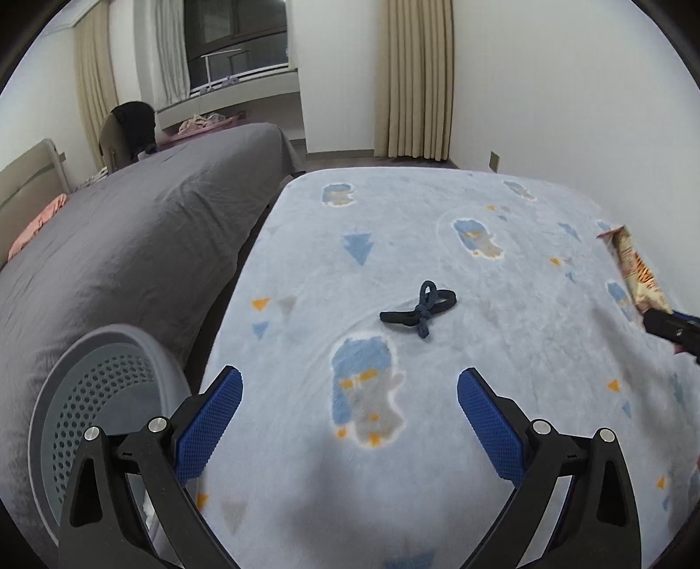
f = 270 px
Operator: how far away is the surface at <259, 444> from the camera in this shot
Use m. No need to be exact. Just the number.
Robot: 0.14
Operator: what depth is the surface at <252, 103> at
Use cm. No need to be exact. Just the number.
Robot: 201
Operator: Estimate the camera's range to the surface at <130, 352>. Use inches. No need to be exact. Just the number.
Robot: 8
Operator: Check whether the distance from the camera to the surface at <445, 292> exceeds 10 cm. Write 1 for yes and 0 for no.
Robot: 1
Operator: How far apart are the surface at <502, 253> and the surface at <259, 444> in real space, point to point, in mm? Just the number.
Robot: 305
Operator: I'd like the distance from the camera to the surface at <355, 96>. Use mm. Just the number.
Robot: 1569
